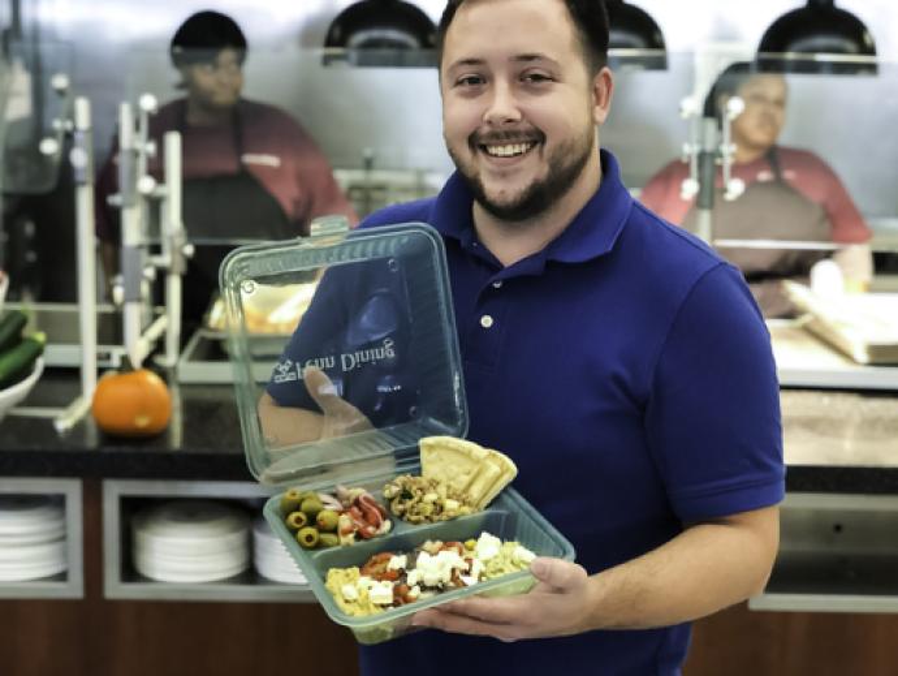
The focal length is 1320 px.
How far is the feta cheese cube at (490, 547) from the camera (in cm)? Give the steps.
Endpoints: (485, 532), (485, 560)
True size ≈ 2.9 cm
Size in the image = 560 − 532 = 28 px
Distance = focal length × true size ÷ size in the image = 1320 × 2.9 ÷ 28 = 136.7 cm
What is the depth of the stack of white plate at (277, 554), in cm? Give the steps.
Endpoints: (259, 519), (303, 585)
True size ≈ 14.0 cm
Size in the image = √((303 − 259)² + (585 − 519)²) = 79 px
Distance = focal length × true size ÷ size in the image = 1320 × 14.0 ÷ 79 = 233.9 cm
